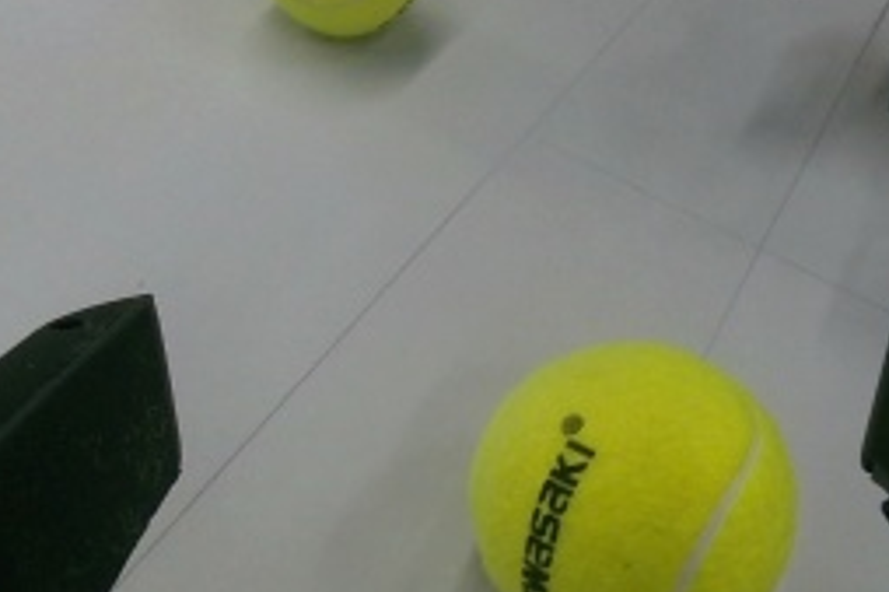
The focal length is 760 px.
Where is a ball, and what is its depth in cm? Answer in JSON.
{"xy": [638, 499], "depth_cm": 13.3}
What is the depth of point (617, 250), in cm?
25.2
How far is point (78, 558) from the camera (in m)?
0.07
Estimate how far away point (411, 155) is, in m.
0.27
